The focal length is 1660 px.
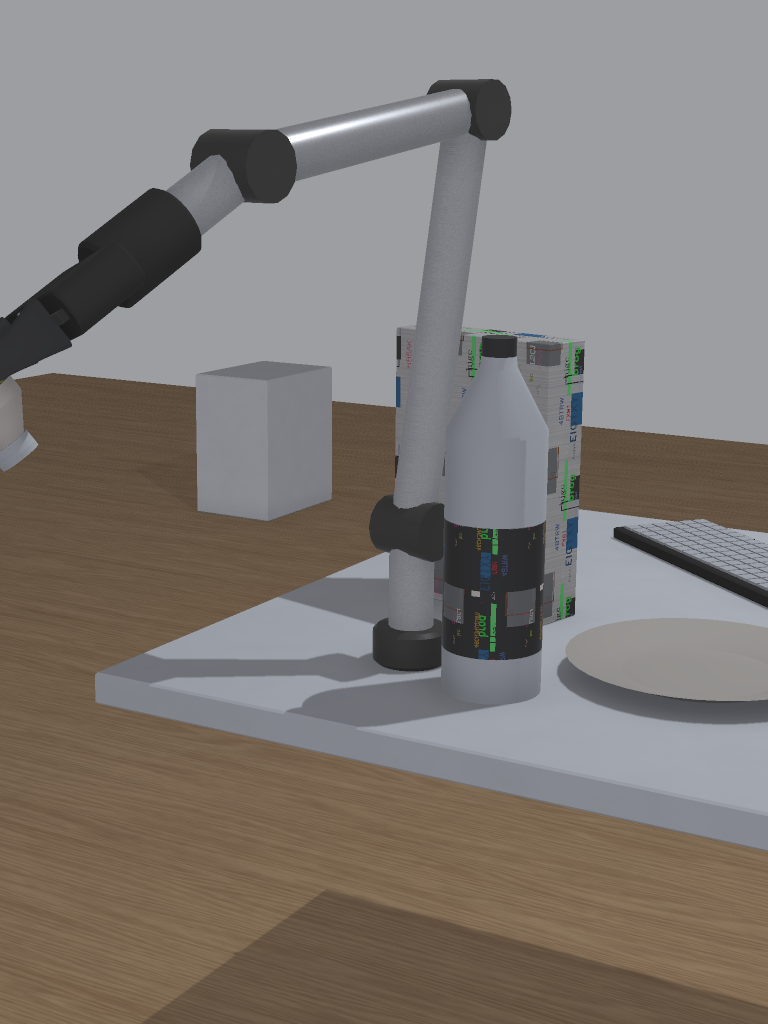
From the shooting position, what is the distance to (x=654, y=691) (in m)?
1.421

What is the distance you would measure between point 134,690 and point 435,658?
27.3 centimetres

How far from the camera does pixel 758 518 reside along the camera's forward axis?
5.028m

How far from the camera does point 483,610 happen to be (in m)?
1.405

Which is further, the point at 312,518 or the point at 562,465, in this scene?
the point at 312,518

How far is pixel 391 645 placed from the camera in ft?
4.936

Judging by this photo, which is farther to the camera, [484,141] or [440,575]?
[440,575]

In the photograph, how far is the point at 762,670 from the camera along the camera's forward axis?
1.509m

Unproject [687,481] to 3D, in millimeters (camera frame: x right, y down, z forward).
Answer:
(1019, -102, 5563)

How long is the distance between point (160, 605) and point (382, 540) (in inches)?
102.11

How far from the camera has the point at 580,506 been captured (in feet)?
16.953

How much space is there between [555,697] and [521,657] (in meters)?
0.054

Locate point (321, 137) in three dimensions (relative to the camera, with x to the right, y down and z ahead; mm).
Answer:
(-48, -287, 1272)

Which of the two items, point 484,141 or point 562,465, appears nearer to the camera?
point 484,141

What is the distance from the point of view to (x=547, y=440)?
140.3cm

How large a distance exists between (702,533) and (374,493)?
3.374 meters

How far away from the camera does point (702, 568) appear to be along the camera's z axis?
1836mm
